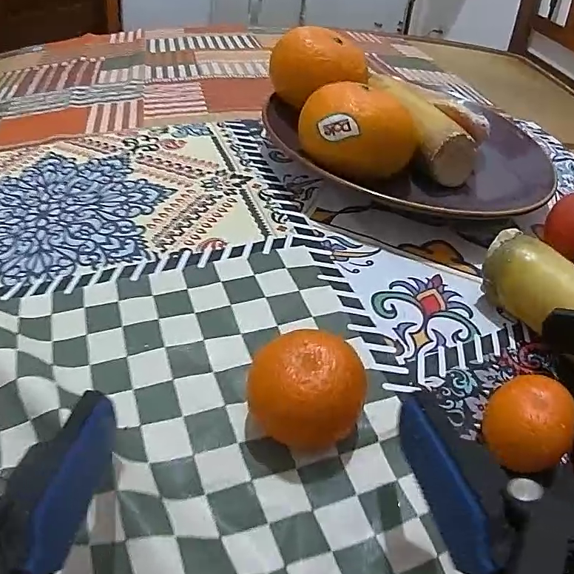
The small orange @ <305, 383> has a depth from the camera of five inches.
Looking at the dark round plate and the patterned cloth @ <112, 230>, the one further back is the dark round plate.
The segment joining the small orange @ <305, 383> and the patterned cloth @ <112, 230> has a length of five inches.
